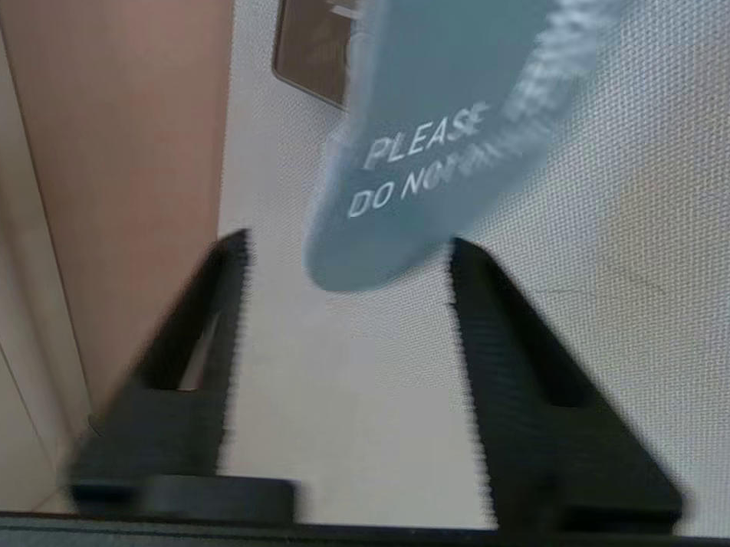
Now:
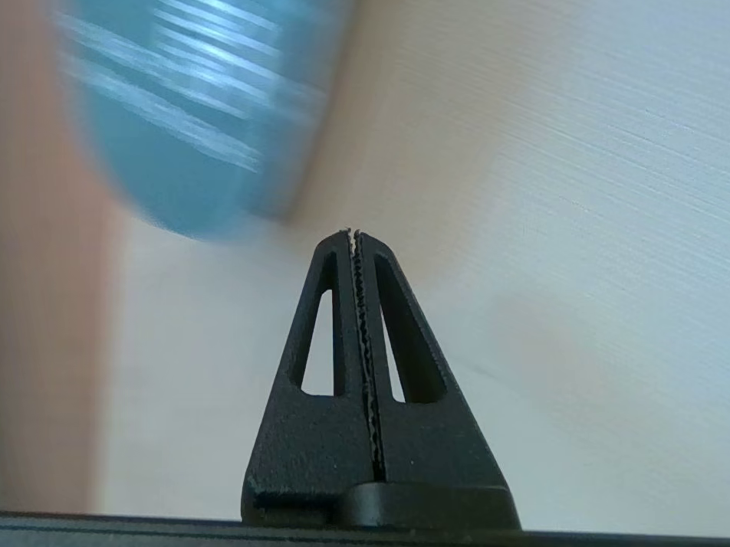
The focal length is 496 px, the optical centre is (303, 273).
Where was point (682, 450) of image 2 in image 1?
out of view
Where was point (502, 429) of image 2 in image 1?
[673, 326]
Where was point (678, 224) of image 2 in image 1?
out of view
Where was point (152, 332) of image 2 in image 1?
[269, 256]
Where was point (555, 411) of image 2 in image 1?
out of view
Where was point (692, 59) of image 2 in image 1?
out of view
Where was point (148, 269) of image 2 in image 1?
[265, 196]
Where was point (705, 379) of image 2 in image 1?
out of view
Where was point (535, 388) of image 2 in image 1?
[718, 287]
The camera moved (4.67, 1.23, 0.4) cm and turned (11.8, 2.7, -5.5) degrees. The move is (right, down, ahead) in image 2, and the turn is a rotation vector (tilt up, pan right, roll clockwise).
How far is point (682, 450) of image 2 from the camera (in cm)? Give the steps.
Same point in image 1: out of view, so can't triangulate
Depth ≈ 12.1 cm
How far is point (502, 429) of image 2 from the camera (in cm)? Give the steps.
Same point in image 1: (673, 326)
Lens distortion: small
With the camera's turn undone = (673, 326) rotated by (-11.8, -2.7, 5.5) degrees = (644, 465)
Parallax in x = 644 − 502 = 142 px
Pixels from centre = 644 − 303 = 341 px
Depth = (focal length × move right − pixels from centre × move ahead) ÷ parallax = (496 × 4.67 − 341 × 0.4) ÷ 142 = (2316.32 − 136.4) ÷ 142 = 2179.92 ÷ 142 = 15.4 cm
